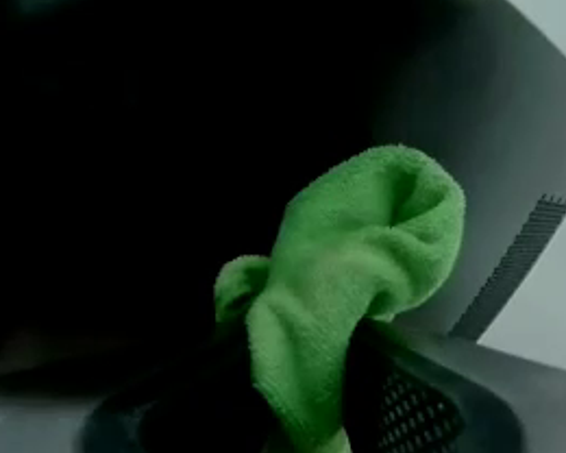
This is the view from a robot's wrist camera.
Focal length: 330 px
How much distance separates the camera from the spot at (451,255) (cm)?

about 10.3 centimeters

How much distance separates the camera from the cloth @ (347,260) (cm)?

about 9.9 centimeters

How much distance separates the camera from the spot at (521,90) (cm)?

about 12.3 centimeters

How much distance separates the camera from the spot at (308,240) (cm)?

about 10.9 centimeters

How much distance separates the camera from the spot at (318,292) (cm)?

about 9.9 centimeters

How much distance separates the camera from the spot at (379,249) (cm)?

about 10.1 centimeters

